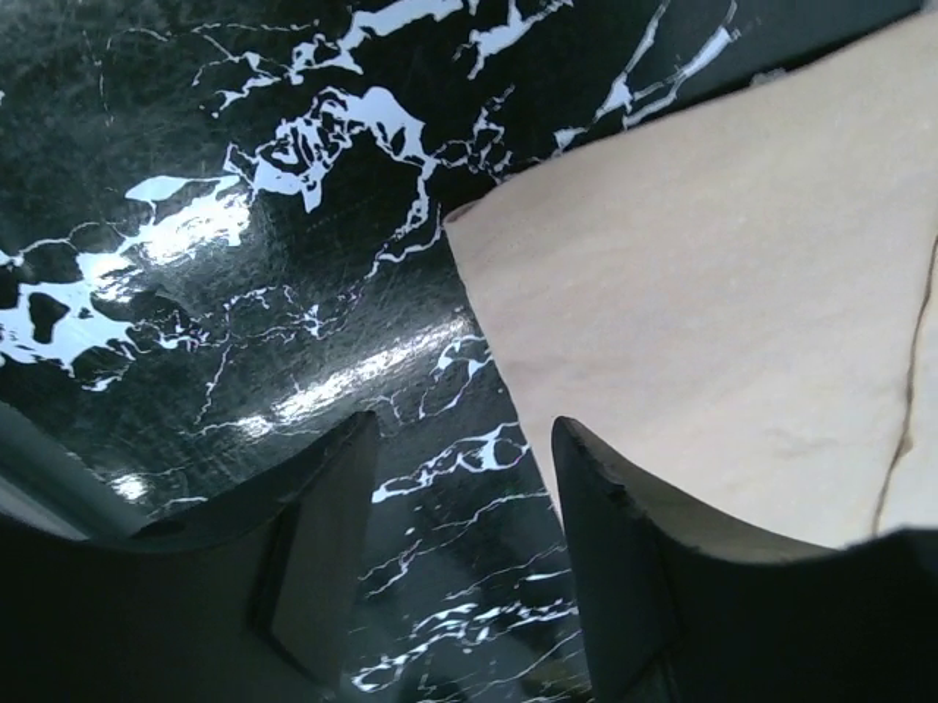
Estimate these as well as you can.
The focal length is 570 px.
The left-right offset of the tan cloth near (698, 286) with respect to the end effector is 0.090 m right.
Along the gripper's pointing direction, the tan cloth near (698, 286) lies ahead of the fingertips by 0.085 m.
